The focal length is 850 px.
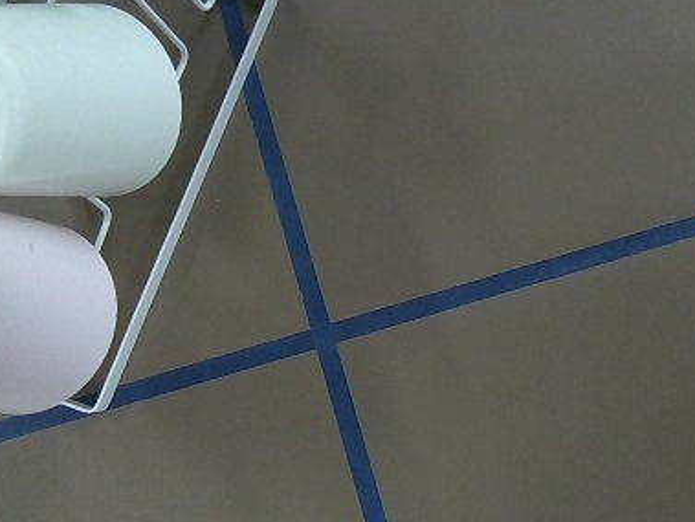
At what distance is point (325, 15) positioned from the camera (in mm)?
435

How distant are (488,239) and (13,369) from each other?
22.2 cm

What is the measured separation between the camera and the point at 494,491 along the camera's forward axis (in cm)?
39.5

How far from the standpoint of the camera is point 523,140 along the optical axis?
1.371 ft

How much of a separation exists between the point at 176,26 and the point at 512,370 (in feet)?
0.785

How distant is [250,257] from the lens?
1.379 feet

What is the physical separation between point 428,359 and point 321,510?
0.087 metres

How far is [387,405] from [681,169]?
183mm

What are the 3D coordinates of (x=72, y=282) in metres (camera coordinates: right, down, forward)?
(-0.098, 0.008, 0.310)

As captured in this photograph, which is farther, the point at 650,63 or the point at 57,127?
the point at 650,63

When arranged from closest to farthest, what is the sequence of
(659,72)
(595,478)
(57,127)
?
(57,127)
(595,478)
(659,72)

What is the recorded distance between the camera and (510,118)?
1.378 ft

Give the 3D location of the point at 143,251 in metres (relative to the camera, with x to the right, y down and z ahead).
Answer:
(-0.099, -0.004, 0.424)

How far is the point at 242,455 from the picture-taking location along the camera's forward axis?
0.407 meters

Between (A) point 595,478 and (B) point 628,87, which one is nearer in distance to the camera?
(A) point 595,478

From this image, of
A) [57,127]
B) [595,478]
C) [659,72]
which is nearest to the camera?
[57,127]

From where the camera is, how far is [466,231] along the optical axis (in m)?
0.414

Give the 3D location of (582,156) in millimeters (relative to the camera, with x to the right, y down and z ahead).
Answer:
(115, -51, 414)

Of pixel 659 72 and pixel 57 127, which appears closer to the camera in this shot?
pixel 57 127

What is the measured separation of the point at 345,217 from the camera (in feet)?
1.376

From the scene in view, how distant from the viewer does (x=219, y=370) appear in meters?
0.414

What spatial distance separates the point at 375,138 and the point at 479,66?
0.207ft

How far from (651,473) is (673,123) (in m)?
0.170
